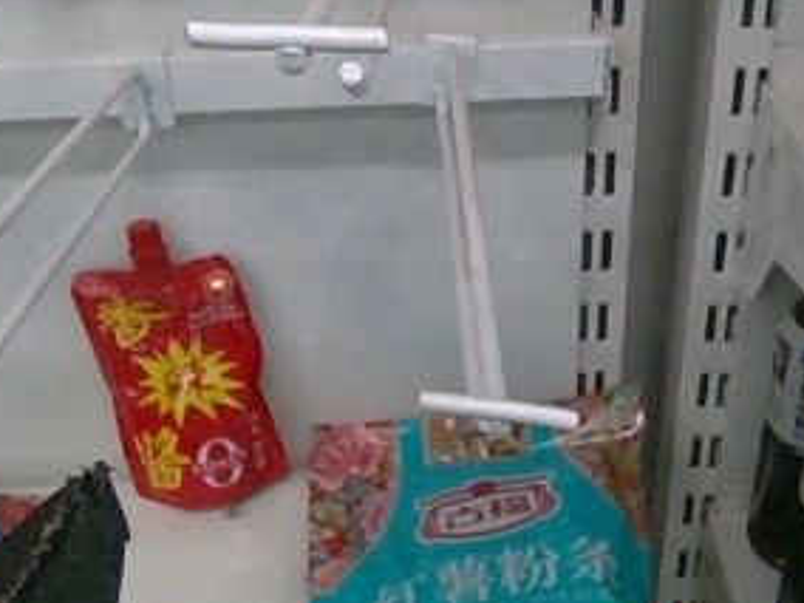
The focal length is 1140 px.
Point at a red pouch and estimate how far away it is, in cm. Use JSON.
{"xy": [168, 329], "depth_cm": 63.3}
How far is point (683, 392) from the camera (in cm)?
70.4
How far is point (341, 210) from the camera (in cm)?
62.0
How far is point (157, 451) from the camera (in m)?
0.654
